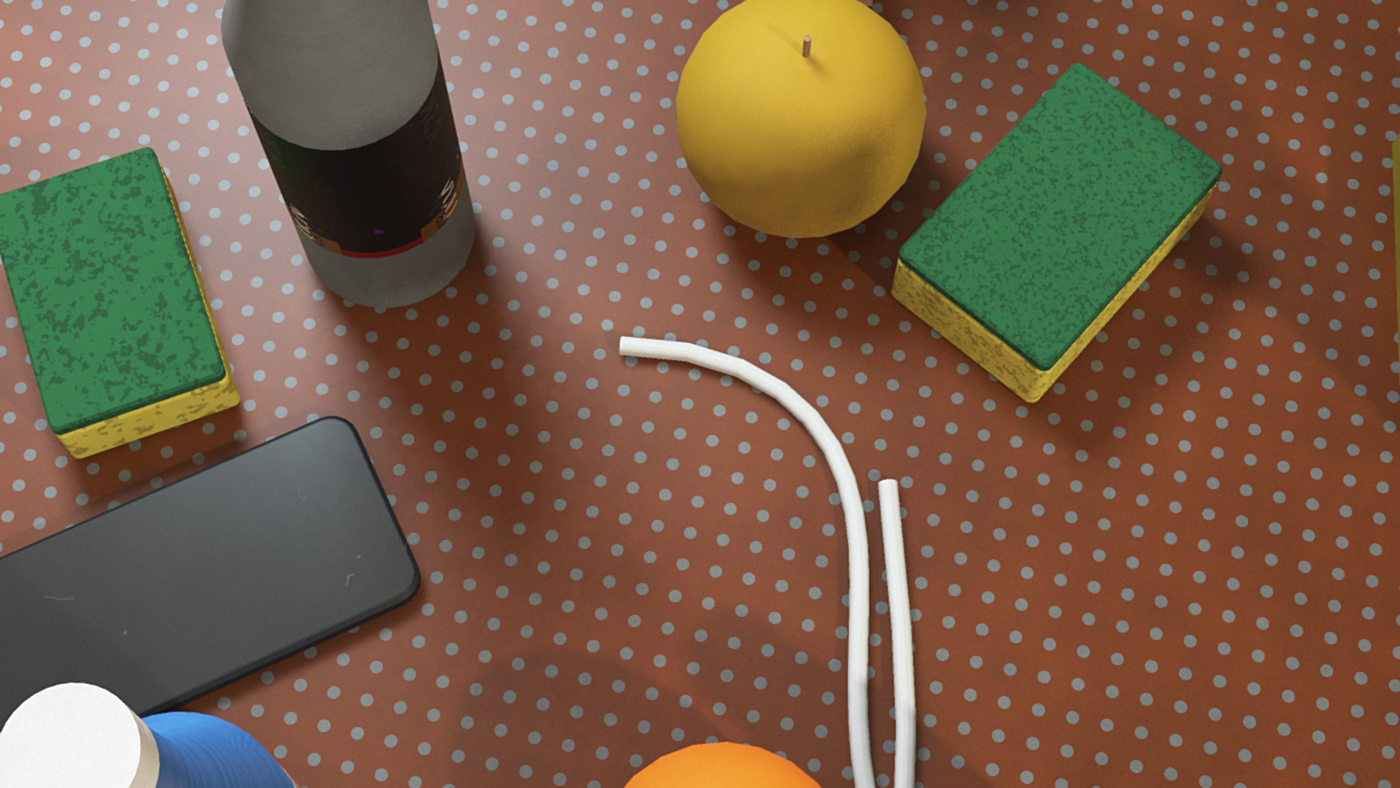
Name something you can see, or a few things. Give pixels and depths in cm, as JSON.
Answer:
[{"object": "sponge", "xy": [1054, 231], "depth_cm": 70.1}]

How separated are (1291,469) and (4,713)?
0.426 m

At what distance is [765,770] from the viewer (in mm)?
610

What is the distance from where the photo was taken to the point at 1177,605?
69.1cm

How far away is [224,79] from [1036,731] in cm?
36.5

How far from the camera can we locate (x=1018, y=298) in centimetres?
69.2

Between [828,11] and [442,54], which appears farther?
[442,54]

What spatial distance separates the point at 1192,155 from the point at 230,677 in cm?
36.0

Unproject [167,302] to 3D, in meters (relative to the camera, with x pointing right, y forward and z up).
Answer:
(-0.175, 0.696, 0.030)

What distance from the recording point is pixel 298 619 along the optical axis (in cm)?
67.9

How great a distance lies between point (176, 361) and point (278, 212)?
7.8 centimetres

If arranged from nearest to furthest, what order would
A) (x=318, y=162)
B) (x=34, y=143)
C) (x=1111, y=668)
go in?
(x=318, y=162) < (x=1111, y=668) < (x=34, y=143)

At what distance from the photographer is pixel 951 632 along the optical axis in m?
0.687

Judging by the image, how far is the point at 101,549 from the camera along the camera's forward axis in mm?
688

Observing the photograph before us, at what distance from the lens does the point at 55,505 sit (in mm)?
702

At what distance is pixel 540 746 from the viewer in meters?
0.673

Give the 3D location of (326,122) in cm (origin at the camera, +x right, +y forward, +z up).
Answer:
(-10.7, 60.6, 7.8)

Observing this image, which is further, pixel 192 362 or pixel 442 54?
pixel 442 54
